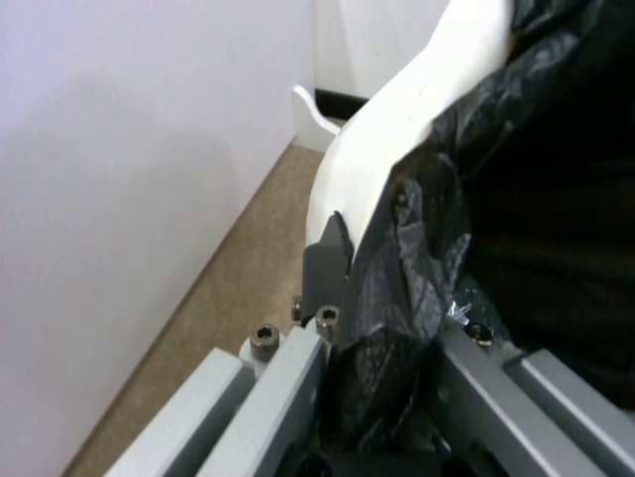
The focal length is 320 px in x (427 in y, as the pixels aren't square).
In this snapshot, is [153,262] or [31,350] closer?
[31,350]

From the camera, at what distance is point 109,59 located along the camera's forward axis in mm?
344

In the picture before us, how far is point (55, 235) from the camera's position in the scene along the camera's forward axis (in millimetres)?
327

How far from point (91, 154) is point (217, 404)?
354 mm

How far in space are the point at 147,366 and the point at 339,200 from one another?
1.438ft

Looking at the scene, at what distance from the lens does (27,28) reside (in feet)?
0.91

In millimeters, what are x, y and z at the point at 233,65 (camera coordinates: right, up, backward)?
(-136, 208, -523)

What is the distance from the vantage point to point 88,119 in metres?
0.34

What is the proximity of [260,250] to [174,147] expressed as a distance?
0.694ft

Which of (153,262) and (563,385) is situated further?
(153,262)

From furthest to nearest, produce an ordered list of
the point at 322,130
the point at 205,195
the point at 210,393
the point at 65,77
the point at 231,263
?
the point at 322,130, the point at 231,263, the point at 205,195, the point at 65,77, the point at 210,393

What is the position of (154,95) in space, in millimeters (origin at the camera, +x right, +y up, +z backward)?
(-203, 132, -402)

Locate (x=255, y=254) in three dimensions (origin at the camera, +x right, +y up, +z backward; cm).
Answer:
(-11.3, -2.3, -59.5)

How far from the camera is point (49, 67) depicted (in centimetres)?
29.6

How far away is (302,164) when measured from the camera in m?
0.74

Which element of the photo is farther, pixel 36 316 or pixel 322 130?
pixel 322 130

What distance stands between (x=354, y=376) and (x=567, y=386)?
56 mm

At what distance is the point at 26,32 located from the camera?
278mm

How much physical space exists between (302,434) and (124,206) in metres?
0.39

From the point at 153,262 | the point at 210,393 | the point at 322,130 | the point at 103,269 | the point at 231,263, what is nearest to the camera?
the point at 210,393

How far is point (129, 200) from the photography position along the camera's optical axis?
39.8 cm

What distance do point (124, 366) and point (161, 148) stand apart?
0.23m

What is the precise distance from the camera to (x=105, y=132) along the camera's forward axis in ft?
1.16
